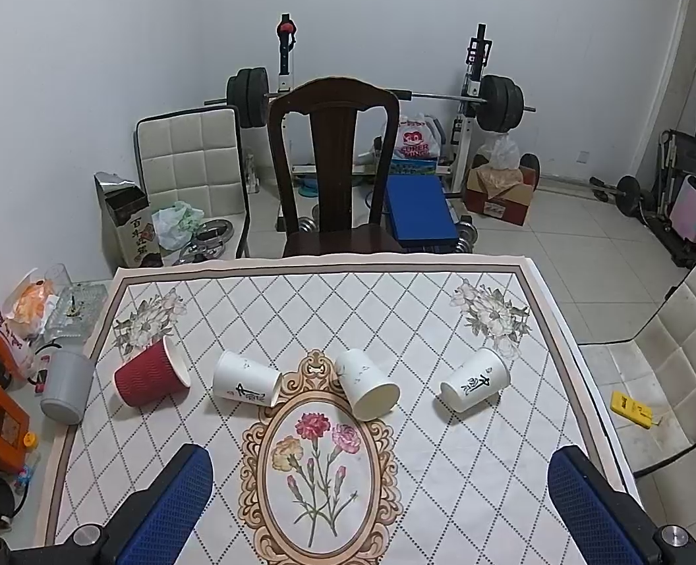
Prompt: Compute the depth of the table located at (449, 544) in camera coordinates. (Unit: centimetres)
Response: Roughly 42 cm.

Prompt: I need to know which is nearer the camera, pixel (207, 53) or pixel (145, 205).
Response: The nearer one is pixel (145, 205).

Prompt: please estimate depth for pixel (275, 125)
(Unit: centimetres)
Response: Looks like 122 cm.

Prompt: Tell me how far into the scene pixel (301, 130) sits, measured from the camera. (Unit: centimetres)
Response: It's roughly 238 cm from the lens.

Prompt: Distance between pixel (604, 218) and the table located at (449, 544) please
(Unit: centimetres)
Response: Estimated: 275 cm.

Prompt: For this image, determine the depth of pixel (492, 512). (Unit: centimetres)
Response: About 45 cm from the camera.

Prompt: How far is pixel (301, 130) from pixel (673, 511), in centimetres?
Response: Around 269 cm, point to point.

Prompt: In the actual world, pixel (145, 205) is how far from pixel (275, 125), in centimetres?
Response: Roughly 47 cm.

